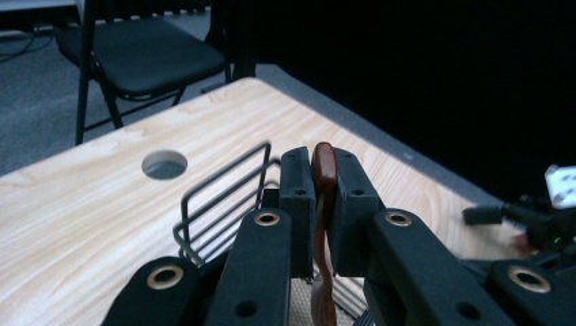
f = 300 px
point 64,29 distance from viewpoint: 5 ft
range point 74,75 to point 150,132: 5 ft
nearer of point 74,75 and point 220,112: point 220,112
point 538,239 depth value: 1 ft
less depth (point 150,132 vs point 400,124): point 150,132
3D distance between point 220,112 and point 64,29: 6 ft
